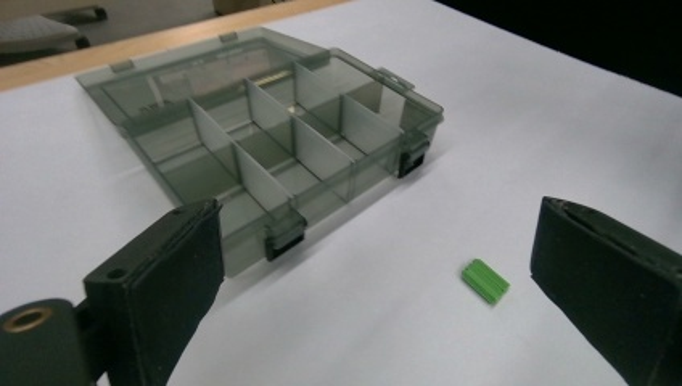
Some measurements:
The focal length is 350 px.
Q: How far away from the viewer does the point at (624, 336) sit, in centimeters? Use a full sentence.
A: From where the picture was taken, the point at (624, 336) is about 6.8 cm away.
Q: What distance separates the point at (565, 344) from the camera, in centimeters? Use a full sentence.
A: The point at (565, 344) lies at roughly 19.3 cm from the camera.
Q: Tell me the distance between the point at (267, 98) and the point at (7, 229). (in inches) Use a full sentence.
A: The actual distance between the point at (267, 98) and the point at (7, 229) is close to 7.4 in.
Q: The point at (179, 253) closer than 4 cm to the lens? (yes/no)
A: No
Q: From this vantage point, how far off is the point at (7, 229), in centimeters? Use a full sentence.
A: In this image, the depth of the point at (7, 229) is roughly 21.9 cm.
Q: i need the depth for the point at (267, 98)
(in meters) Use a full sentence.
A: From the viewpoint of this photo, the point at (267, 98) is 0.267 m away.
